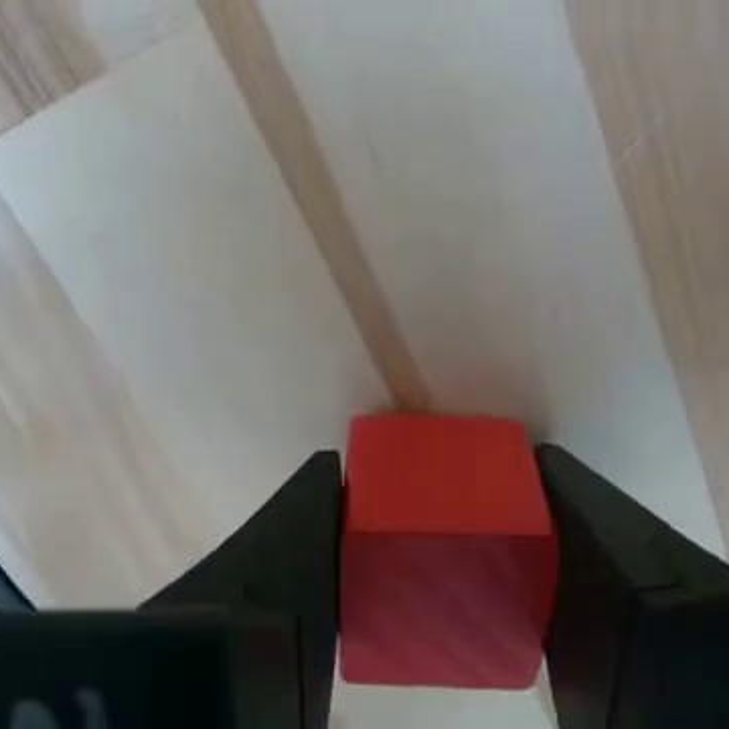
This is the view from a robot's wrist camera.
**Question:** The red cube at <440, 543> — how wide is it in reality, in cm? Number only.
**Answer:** 3

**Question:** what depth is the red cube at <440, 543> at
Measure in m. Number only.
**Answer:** 0.08

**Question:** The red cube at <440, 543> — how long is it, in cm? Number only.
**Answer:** 4

